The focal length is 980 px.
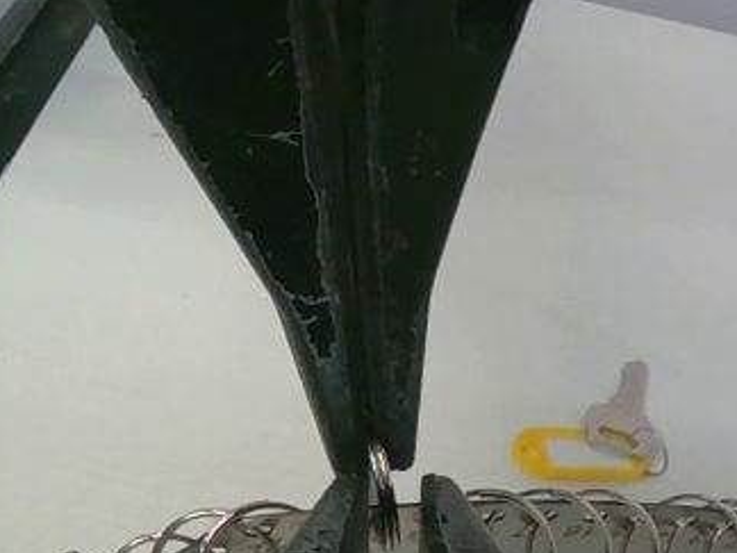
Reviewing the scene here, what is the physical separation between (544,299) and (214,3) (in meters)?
0.320

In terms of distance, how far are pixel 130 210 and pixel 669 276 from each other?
8.91 inches

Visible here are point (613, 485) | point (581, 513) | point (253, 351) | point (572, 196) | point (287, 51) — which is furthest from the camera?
point (572, 196)

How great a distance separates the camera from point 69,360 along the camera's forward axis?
12.97 inches

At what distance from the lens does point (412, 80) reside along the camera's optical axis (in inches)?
3.89

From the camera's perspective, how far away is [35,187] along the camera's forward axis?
0.394 m

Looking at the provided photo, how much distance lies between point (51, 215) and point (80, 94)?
8.5 cm

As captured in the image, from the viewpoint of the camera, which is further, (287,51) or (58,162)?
(58,162)

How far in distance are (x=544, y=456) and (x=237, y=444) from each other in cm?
10.4

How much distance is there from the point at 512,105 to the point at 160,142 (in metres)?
0.181

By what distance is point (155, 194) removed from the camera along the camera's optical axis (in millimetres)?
403

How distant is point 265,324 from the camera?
0.357 m

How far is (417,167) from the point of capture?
10.8 cm

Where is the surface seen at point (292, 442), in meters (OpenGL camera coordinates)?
(-0.025, -0.055, -0.318)

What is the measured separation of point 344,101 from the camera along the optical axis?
3.92 inches

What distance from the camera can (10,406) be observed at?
1.020 feet

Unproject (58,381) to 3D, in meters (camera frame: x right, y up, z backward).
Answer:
(-0.101, -0.035, -0.322)

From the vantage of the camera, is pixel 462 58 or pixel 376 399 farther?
pixel 376 399

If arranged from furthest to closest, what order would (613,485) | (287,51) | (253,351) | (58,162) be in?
1. (58,162)
2. (253,351)
3. (613,485)
4. (287,51)

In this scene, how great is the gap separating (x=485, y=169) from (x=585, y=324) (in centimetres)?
10.3

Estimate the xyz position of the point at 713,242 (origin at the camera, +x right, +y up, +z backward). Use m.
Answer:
(0.158, 0.015, -0.445)

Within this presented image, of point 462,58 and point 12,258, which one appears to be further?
point 12,258

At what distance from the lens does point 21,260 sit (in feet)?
1.190
